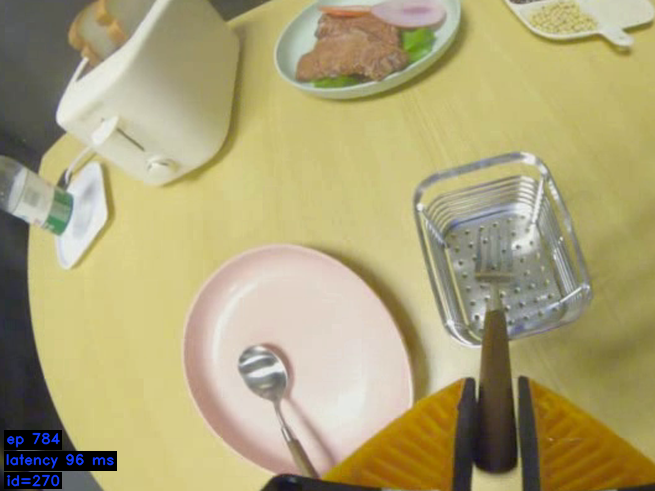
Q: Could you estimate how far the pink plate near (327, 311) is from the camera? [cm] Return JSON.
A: {"estimate_cm": 29.9}
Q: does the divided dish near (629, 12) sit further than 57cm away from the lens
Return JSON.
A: {"estimate": false}
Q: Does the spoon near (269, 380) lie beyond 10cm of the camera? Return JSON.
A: {"estimate": true}
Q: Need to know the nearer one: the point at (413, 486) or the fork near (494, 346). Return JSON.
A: {"estimate": "point at (413, 486)"}
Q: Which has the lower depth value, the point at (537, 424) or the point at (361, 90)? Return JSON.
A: {"estimate": "point at (537, 424)"}
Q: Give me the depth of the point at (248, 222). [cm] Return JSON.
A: {"estimate_cm": 36.3}
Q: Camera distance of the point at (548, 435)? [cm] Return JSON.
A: {"estimate_cm": 9.0}
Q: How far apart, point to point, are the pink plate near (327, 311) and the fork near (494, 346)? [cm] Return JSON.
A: {"estimate_cm": 16.4}
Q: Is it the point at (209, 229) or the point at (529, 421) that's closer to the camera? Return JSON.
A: {"estimate": "point at (529, 421)"}
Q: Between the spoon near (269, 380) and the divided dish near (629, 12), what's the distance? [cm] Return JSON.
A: {"estimate_cm": 51.8}
